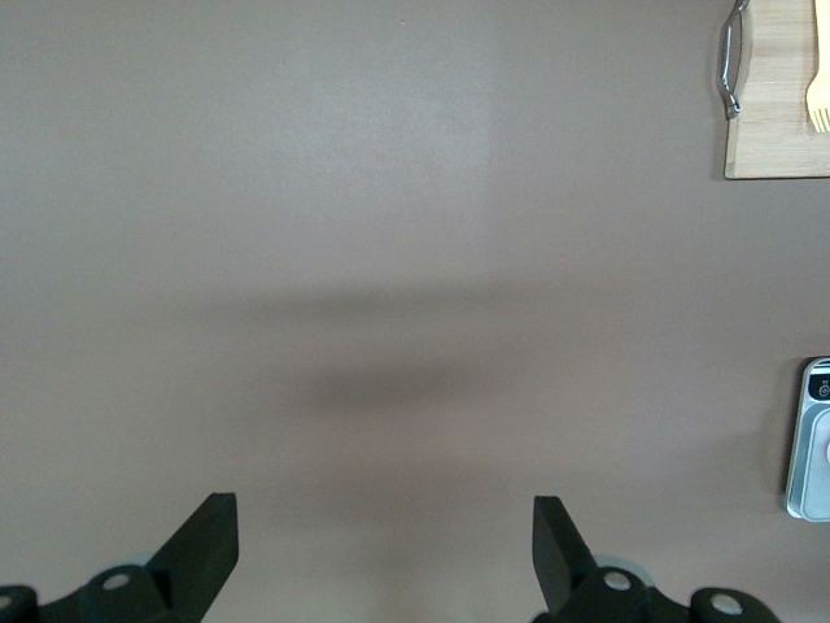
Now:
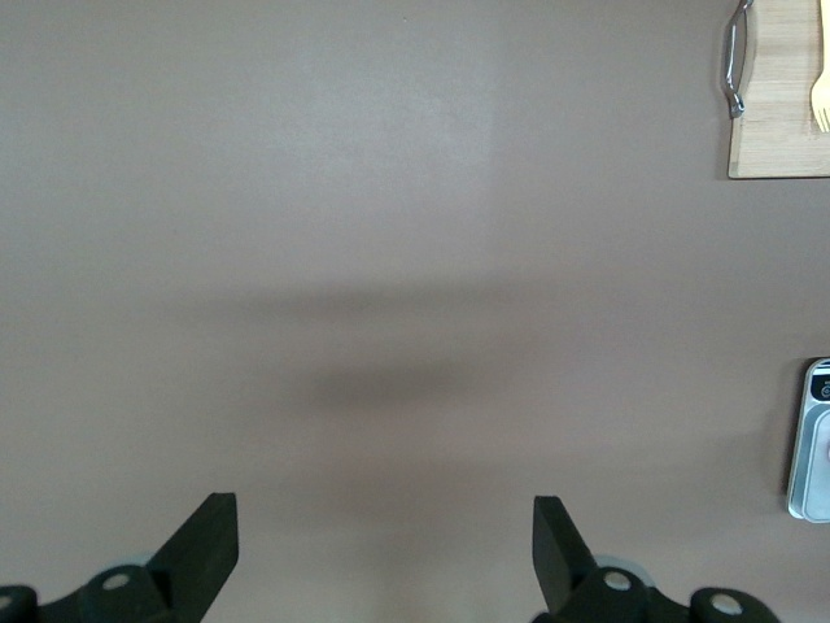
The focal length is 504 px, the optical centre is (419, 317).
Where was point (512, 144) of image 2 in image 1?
[510, 146]
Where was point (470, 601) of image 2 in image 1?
[469, 601]
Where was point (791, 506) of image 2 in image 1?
[790, 506]
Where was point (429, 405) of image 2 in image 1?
[428, 405]
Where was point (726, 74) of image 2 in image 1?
[722, 76]
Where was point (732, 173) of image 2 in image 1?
[728, 173]
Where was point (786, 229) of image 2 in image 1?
[783, 229]
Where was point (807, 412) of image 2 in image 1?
[805, 411]
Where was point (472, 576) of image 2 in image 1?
[471, 577]
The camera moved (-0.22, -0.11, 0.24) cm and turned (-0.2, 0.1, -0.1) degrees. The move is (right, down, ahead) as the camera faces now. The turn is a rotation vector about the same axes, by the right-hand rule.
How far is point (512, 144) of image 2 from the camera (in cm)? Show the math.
In image 1: (510, 146)
Lens distortion: small
Corrected for the turn = (510, 146) rotated by (0.2, -0.1, 0.1) degrees = (509, 144)
Shift in x = 509 - 512 = -3 px, too small to triangulate
Depth ≈ 49.7 cm
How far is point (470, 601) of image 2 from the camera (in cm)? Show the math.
In image 1: (469, 601)
Lens distortion: small
Corrected for the turn = (469, 601) rotated by (0.2, -0.1, 0.1) degrees = (468, 599)
Shift in x = 468 - 470 = -2 px, too small to triangulate
Depth ≈ 61.5 cm
